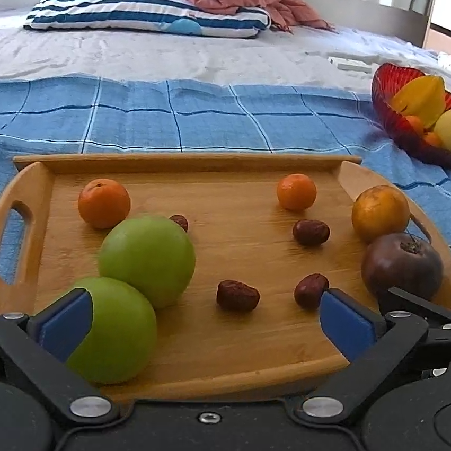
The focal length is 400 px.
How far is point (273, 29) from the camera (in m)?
1.26
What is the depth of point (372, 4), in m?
1.60
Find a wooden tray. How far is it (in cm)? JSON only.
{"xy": [209, 352], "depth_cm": 23.3}
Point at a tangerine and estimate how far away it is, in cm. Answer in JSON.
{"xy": [103, 201], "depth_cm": 29.7}
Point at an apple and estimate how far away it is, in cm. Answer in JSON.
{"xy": [147, 251], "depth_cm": 22.7}
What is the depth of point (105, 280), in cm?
19.8
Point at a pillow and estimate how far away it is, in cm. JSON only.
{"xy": [82, 2], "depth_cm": 99.6}
